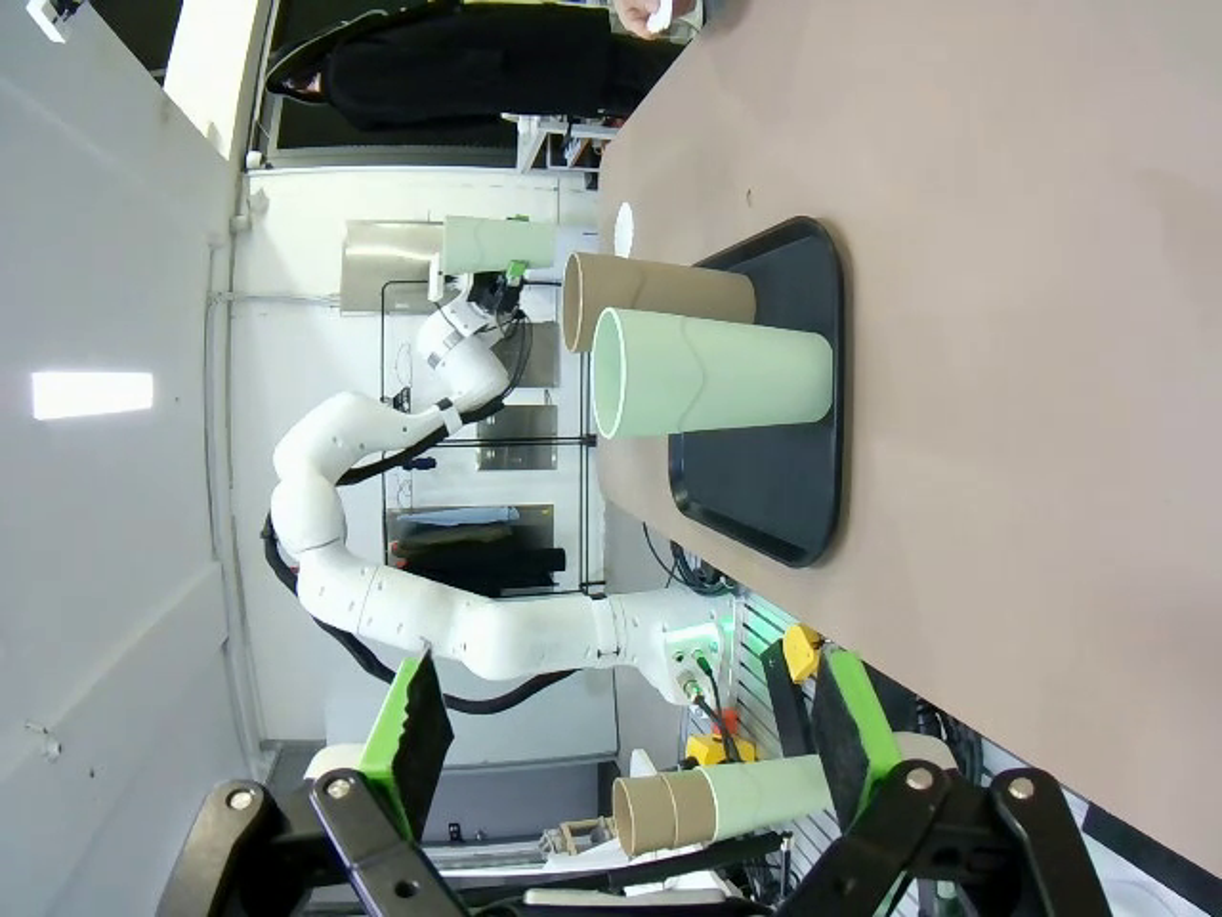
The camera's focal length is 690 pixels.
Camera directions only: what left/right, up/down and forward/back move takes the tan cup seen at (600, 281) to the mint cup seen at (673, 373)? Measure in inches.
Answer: 1.9 inches to the right, 3.6 inches down, 4.5 inches back
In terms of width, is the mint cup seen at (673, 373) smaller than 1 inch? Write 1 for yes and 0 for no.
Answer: 0
